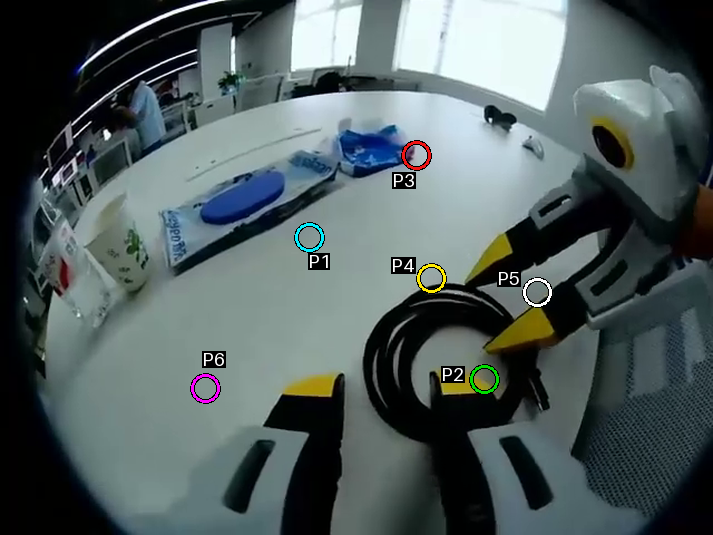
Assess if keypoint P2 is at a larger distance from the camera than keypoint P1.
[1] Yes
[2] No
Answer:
2
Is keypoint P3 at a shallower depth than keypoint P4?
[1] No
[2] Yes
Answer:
1
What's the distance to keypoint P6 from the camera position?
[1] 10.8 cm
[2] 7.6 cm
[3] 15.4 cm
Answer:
1
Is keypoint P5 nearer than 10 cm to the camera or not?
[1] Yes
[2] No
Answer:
2
